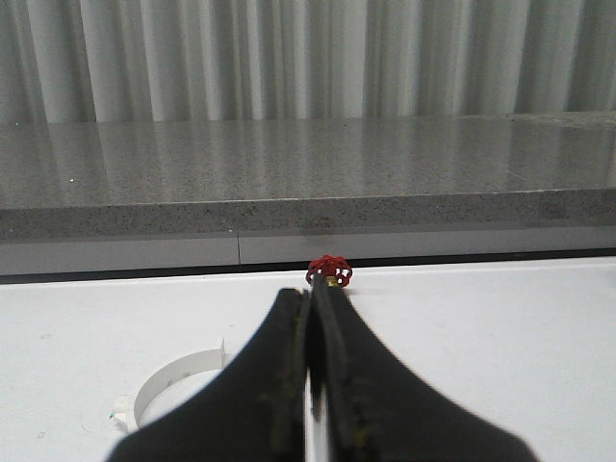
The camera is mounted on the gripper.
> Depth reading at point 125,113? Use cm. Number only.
110.5
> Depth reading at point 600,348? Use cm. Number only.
43.2
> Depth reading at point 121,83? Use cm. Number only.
108.1
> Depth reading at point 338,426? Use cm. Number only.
6.7
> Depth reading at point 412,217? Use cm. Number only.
57.9
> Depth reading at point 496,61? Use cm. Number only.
105.9
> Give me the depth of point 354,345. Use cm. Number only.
8.6
